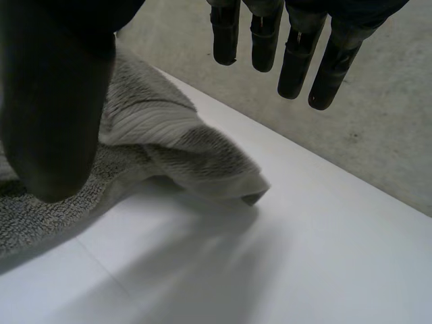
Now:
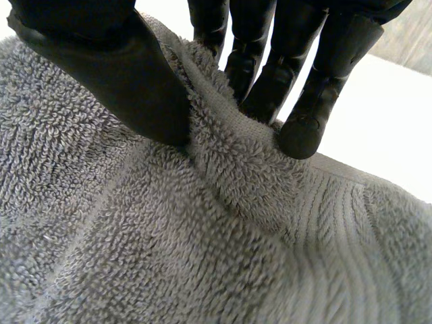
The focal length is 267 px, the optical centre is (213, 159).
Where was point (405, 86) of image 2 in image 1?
[255, 138]
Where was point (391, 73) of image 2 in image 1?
[247, 127]
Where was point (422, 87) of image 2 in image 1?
[269, 140]
